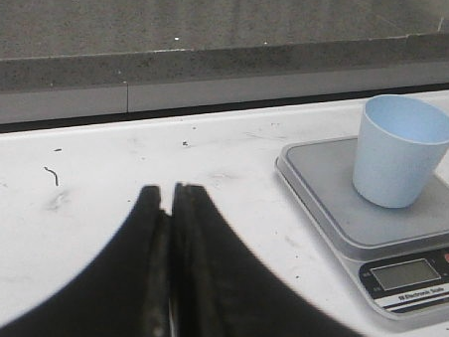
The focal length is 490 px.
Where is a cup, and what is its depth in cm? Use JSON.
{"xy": [409, 150], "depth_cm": 39.5}
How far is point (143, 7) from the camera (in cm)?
68.7
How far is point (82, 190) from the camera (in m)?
0.500
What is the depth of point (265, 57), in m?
0.604
